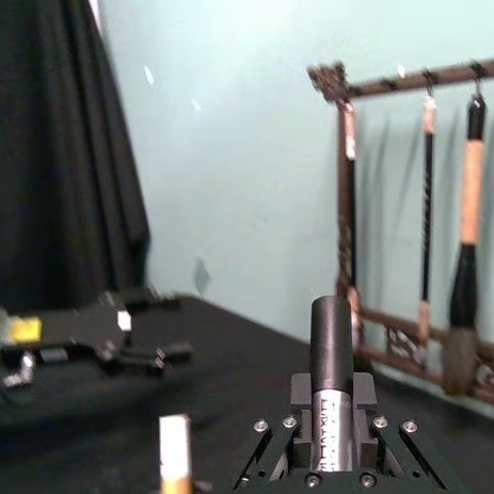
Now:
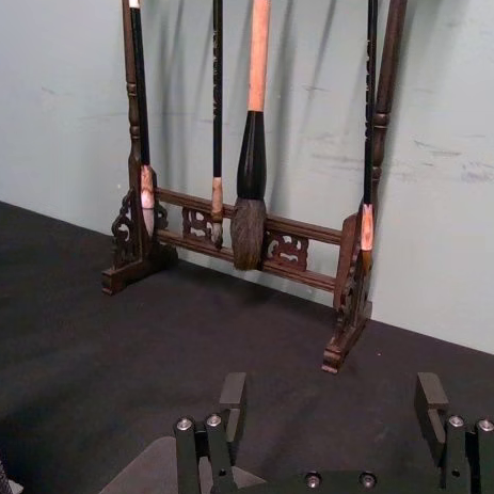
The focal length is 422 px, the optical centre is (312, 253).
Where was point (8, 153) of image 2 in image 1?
[226, 266]
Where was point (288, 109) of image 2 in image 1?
[493, 231]
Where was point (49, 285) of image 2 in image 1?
[264, 393]
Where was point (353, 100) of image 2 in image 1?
out of view
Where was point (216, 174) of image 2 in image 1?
[422, 298]
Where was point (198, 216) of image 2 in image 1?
[400, 335]
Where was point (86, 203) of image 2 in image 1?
[287, 311]
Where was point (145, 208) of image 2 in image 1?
[353, 328]
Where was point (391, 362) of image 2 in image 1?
out of view
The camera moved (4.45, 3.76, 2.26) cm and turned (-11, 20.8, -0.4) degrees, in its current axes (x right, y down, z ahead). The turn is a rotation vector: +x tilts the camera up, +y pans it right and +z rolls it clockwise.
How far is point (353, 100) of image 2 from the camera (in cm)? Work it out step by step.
Same point in image 1: out of view, so can't triangulate
Depth ≈ 37.1 cm
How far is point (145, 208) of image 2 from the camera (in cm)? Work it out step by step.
Same point in image 1: (353, 328)
Lens distortion: small
Corrected for the turn = (353, 328) rotated by (11, -20.8, 0.4) degrees = (197, 246)
Shift in x = 197 - 145 = 52 px
Pixels from centre = 197 - 312 = -115 px
Depth = (focal length · move right - pixels from centre · move ahead) / shift = (422 · 4.45 - (-115) · 2.26) / 52 = (1877.9 - (-259.9)) / 52 = 2137.8 / 52 = 41.1 cm
